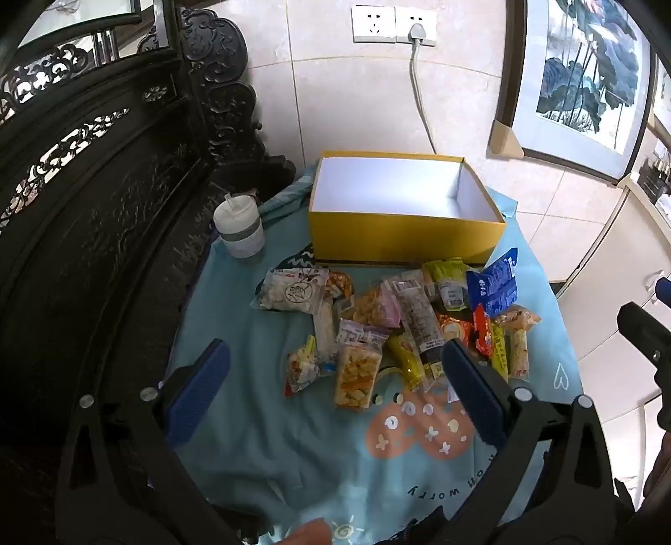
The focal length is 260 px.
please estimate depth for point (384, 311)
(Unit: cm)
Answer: 33.3
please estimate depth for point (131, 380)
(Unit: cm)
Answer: 23.7
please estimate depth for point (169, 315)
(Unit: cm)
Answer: 33.2
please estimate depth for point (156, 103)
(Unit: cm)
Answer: 29.2
